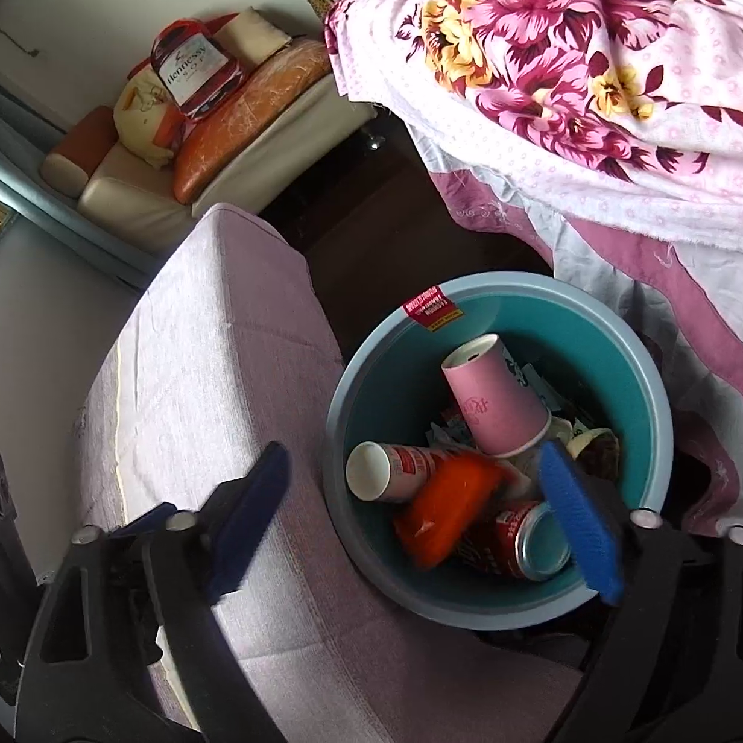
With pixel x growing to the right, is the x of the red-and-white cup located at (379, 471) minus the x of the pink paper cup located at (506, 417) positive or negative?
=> Negative
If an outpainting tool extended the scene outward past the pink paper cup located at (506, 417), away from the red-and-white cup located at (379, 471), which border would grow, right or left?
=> Right
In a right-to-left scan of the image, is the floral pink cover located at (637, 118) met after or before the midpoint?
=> Before
